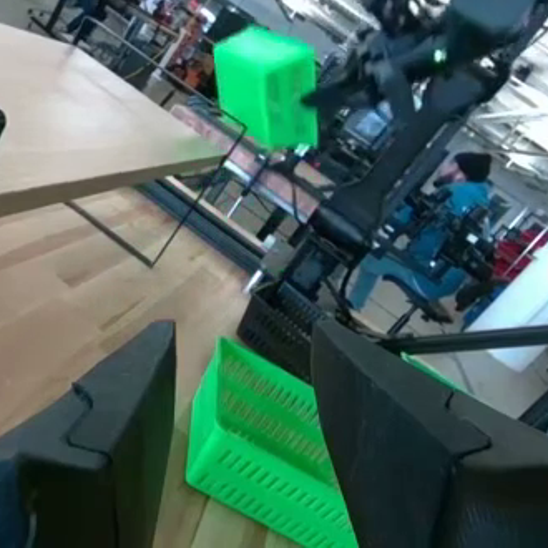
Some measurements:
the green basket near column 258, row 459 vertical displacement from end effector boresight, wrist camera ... down by 18 centimetres
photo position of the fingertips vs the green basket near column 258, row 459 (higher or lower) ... higher
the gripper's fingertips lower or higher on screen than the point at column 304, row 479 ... higher
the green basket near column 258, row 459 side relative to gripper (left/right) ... right
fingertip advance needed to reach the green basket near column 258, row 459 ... 17 centimetres
